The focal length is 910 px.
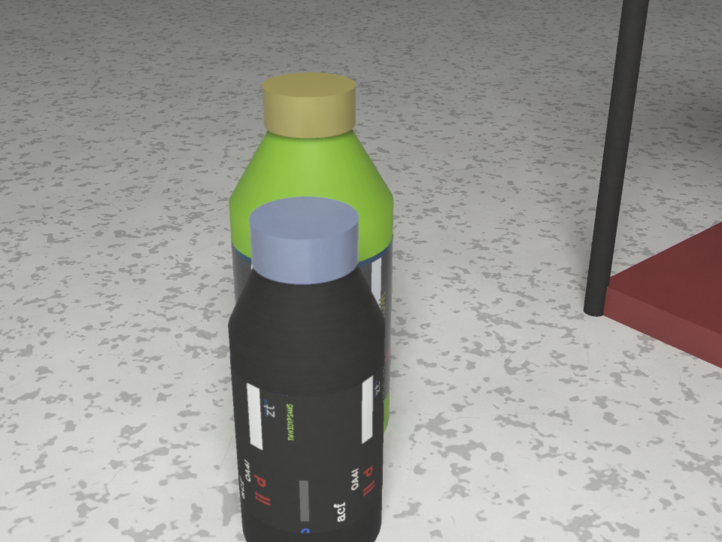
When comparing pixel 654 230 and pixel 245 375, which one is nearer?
pixel 245 375

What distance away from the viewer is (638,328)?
1.335 ft

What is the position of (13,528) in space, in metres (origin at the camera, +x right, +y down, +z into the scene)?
(-0.112, 0.083, 0.294)

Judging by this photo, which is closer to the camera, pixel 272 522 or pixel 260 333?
pixel 260 333

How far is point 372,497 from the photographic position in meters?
0.279

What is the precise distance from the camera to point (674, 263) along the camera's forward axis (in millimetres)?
436

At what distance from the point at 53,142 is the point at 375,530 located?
0.447 metres

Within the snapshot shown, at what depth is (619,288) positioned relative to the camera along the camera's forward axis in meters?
0.412

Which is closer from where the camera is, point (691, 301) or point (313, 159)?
point (313, 159)

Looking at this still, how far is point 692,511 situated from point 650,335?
115mm

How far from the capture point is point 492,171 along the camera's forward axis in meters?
0.590

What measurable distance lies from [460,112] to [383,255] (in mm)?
424

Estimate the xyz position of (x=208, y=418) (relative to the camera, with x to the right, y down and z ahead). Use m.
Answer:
(-0.058, 0.056, 0.348)

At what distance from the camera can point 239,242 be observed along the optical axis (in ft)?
0.984

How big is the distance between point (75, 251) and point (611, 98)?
0.280 metres

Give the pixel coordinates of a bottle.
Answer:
[307, 379]

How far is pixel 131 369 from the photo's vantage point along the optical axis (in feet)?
1.240

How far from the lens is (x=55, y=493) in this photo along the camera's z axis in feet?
1.014
